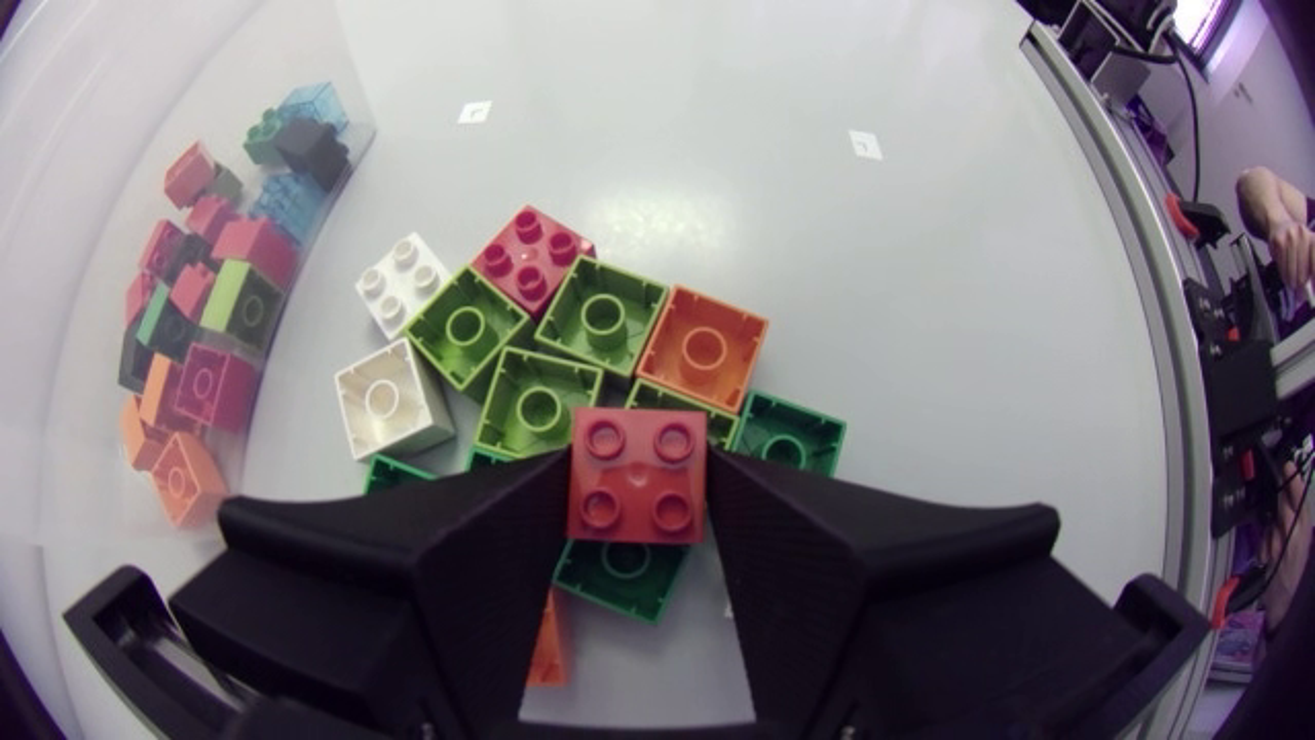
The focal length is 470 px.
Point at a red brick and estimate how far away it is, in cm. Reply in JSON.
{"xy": [640, 473], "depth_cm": 10.5}
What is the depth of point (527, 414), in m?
0.133
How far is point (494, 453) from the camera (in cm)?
12.4
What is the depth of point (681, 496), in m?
0.102
